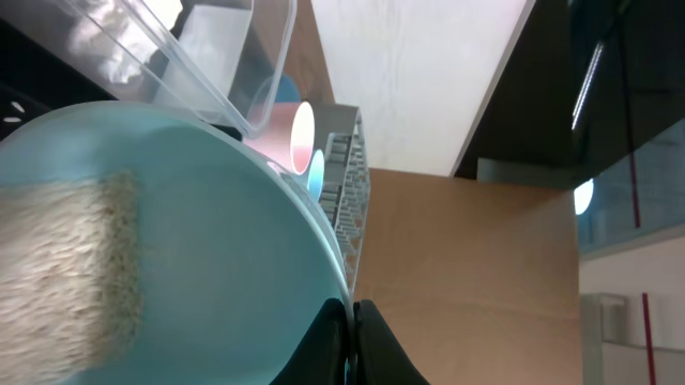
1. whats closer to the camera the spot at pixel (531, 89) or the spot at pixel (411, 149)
the spot at pixel (531, 89)
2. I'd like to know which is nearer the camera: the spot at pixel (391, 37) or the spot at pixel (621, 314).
the spot at pixel (391, 37)
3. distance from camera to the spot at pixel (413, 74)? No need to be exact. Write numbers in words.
seventy-four centimetres
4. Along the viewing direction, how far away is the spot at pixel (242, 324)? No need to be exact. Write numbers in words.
twelve centimetres
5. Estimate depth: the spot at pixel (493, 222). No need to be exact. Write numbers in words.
one hundred nineteen centimetres
